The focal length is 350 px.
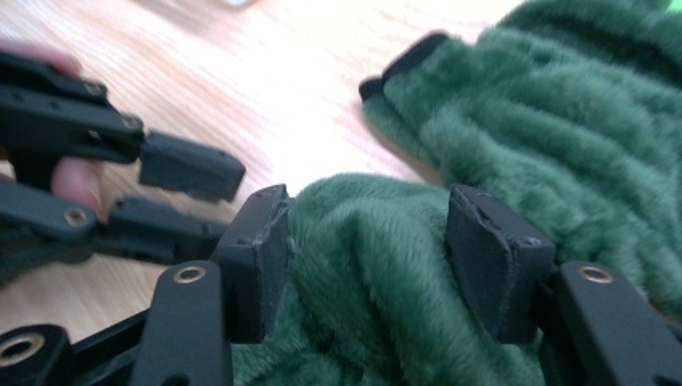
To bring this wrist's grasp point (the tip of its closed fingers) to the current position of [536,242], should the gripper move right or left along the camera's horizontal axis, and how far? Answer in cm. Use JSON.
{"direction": "right", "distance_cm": 3.0}

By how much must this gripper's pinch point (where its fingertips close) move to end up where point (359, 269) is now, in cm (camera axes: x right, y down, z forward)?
(-0.3, 1.8, 0.2)

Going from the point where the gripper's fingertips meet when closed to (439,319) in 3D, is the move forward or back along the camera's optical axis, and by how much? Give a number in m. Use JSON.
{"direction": "back", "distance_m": 0.020}

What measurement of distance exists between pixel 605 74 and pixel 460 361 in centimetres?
13.2

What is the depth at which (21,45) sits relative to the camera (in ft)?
0.456

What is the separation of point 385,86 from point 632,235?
116mm

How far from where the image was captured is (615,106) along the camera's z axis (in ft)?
0.452

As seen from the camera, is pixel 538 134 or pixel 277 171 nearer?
pixel 538 134

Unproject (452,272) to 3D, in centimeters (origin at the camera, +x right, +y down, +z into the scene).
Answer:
(3.0, 2.2, 9.4)

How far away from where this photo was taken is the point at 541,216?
123mm

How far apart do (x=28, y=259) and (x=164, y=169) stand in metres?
0.056

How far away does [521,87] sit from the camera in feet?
0.479

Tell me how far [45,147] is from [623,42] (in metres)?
0.252

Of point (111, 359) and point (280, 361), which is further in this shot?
point (280, 361)

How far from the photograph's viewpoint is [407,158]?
0.569 feet

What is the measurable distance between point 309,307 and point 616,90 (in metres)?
0.148

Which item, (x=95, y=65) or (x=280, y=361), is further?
(x=95, y=65)

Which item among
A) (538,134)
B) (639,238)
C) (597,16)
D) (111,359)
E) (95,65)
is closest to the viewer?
(111,359)

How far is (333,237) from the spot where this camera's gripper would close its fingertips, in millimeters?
14

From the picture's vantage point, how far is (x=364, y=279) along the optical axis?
112 millimetres

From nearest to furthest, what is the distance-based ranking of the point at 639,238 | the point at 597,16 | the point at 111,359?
the point at 111,359, the point at 639,238, the point at 597,16

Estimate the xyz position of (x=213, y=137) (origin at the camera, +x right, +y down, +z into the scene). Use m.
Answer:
(-0.071, -0.031, 0.194)

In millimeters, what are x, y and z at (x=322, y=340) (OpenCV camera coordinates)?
(-6, 51, 120)

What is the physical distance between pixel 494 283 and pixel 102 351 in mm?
77

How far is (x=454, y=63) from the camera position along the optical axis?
0.523 ft

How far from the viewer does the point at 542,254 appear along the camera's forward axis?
0.067m

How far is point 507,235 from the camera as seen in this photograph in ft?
0.235
